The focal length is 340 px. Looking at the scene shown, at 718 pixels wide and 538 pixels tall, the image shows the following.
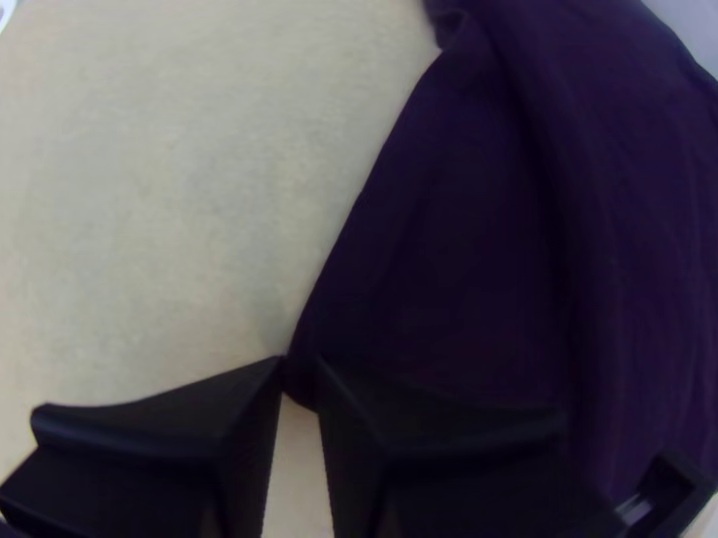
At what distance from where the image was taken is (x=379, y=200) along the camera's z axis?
119 millimetres

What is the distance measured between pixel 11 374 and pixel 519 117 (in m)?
0.26

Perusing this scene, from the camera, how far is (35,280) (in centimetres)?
9.7

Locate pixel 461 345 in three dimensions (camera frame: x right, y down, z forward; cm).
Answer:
(3.9, 2.8, 12.4)

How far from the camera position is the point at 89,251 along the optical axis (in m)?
0.10

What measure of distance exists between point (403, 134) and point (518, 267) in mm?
69

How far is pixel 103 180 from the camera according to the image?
105 mm

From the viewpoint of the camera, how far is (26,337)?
0.310 ft

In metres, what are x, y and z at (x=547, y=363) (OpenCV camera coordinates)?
(0.084, 0.040, 0.131)

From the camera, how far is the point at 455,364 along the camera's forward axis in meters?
0.12

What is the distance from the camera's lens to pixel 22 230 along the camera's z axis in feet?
0.32

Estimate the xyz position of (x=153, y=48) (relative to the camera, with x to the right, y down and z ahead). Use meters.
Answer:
(-0.087, -0.102, 0.111)

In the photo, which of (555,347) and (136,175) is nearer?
(136,175)

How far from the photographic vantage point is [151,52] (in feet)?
0.36

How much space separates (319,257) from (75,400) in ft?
0.39

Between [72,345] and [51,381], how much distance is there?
0.077 ft

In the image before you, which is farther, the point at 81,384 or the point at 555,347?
the point at 555,347

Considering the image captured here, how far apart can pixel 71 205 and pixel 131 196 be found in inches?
1.22

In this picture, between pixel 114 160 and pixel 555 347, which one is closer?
pixel 114 160

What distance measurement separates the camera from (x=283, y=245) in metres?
0.12

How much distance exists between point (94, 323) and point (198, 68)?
0.11 m
